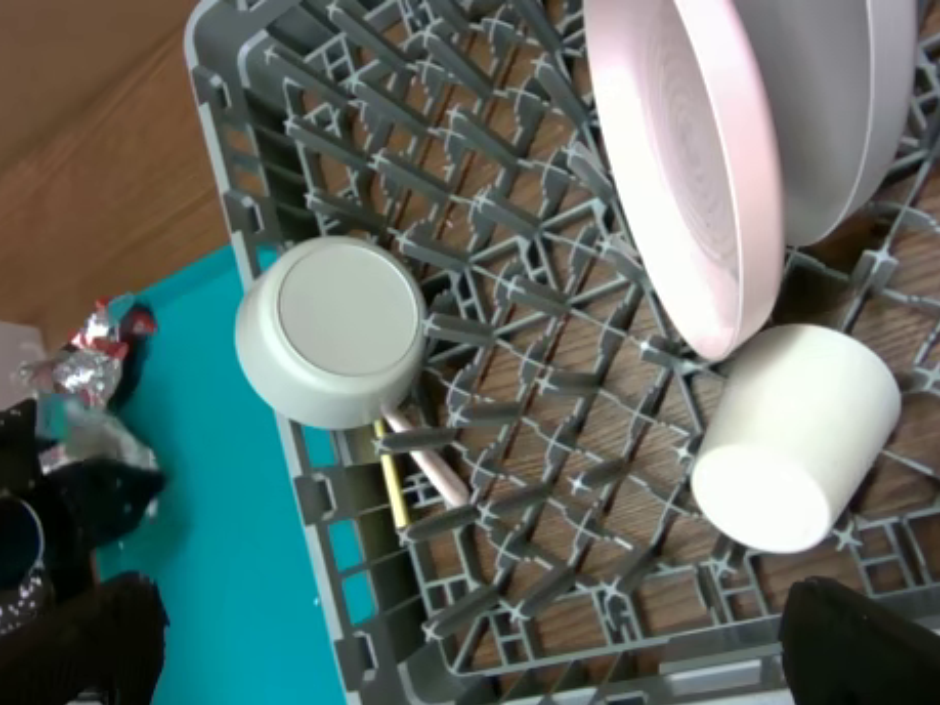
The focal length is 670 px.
So how far away from us is the pale pink plate at (674, 70) in this picture? Report lengths in cm. Tell me briefly.
30.2 cm or so.
Estimate the distance from the camera to the small white cup at (807, 412). Report lengths in cm. Tell me briefly.
The small white cup at (807, 412) sits about 27.1 cm away.
What size is the small white cup at (807, 412) along its longest edge? Report lengths in cm. Tell me briefly.
Approximately 10.1 cm.
